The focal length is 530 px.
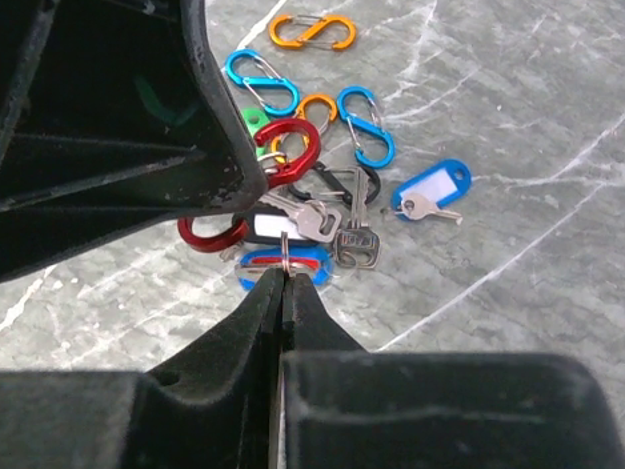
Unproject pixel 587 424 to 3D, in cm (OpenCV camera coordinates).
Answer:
(1.7, 1.2, 3.2)

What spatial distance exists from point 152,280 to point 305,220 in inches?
3.38

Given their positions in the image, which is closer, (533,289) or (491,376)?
(491,376)

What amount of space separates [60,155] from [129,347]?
0.197 meters

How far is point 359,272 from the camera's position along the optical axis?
0.277m

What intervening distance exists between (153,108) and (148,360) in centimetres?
19.6

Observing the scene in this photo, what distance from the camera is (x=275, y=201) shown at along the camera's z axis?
28.0 cm

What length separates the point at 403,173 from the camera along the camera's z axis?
29.3 centimetres

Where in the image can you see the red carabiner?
(288, 149)

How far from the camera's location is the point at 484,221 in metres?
0.287

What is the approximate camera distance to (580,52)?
318mm

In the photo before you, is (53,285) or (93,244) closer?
(93,244)

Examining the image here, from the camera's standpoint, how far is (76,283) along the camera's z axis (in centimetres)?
27.1

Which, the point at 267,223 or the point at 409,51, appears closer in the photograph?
the point at 267,223

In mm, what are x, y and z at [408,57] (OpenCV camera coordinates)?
(58, -107, 314)

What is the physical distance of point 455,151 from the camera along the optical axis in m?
0.298

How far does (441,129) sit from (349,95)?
0.057 m

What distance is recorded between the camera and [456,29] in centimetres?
32.0
